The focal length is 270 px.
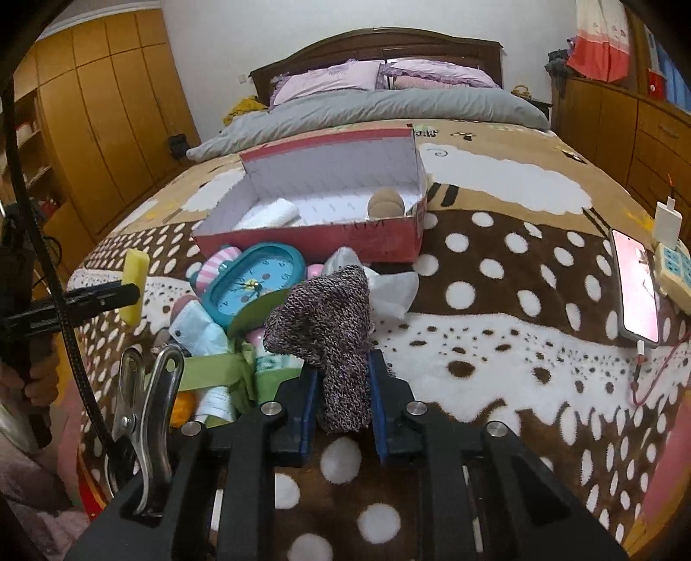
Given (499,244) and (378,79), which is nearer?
(499,244)

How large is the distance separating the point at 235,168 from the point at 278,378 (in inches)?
30.66

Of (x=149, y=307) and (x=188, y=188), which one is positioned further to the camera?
(x=188, y=188)

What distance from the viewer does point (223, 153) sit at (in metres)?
1.05

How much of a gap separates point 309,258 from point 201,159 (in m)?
1.26

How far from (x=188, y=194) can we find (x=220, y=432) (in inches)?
31.01

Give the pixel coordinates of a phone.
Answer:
[637, 289]

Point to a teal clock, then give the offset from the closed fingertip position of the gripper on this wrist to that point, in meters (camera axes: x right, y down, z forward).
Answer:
[255, 284], offset (-0.087, -0.042, 0.113)

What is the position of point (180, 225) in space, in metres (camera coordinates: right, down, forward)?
(-0.338, -0.132, 0.455)

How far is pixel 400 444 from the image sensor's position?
66 millimetres

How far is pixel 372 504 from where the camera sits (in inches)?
4.65

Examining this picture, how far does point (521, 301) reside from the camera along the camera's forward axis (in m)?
0.19

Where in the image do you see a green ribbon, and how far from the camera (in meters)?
[207, 367], 0.151 meters

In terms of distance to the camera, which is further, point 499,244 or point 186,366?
point 499,244

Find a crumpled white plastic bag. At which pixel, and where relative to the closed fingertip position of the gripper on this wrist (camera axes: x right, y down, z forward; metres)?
(388, 284), offset (0.029, -0.040, 0.061)

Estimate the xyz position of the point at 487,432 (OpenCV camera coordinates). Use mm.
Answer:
(42, 43, 63)

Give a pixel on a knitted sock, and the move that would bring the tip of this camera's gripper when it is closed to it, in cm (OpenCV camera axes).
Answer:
[332, 332], offset (-0.7, -1.8, -1.3)

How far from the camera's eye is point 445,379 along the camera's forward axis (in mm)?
164

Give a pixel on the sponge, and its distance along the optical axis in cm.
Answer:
(134, 281), 18.0 cm

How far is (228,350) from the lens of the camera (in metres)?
0.17

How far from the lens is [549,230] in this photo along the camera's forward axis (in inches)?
9.73

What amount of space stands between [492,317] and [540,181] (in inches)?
13.20

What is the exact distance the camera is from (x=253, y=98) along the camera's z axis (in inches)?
72.27
